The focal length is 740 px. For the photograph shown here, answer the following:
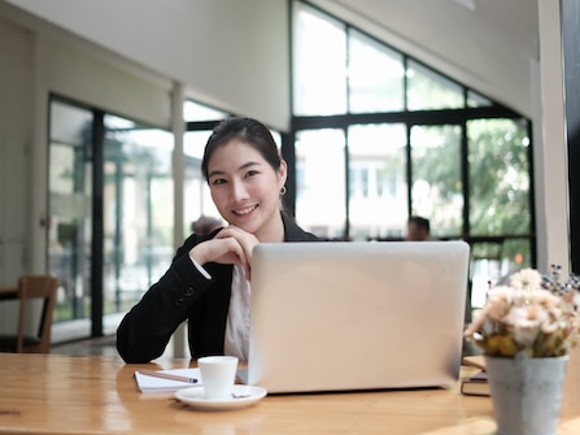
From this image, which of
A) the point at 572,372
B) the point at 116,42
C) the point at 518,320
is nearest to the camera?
the point at 518,320

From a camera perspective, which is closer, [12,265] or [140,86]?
[12,265]

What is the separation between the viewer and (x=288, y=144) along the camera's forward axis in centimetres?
1093

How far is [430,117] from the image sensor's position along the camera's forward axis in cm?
1030

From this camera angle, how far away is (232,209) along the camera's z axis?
1.99 metres

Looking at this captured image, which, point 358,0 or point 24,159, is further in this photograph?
point 358,0

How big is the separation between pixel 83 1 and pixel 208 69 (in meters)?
2.45

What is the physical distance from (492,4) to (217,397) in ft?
19.7

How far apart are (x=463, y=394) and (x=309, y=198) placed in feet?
31.1

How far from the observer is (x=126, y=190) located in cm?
920

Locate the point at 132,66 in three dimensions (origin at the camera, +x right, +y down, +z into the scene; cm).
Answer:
(-141, -135, 676)

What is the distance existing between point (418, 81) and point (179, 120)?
435 centimetres

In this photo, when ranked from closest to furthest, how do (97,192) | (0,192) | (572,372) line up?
(572,372), (0,192), (97,192)

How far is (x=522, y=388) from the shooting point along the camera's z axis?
110cm

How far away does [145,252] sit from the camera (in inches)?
377

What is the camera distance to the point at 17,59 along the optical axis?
7465 mm

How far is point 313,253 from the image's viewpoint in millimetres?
1387

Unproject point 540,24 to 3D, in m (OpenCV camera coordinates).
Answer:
(0.80, -0.62, 2.34)

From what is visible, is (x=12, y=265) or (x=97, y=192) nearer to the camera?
(x=12, y=265)

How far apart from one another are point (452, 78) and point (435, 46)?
886 mm

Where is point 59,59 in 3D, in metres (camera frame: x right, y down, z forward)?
(-2.41, -1.66, 7.90)

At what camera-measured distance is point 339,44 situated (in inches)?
428

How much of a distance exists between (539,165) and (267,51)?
14.0ft
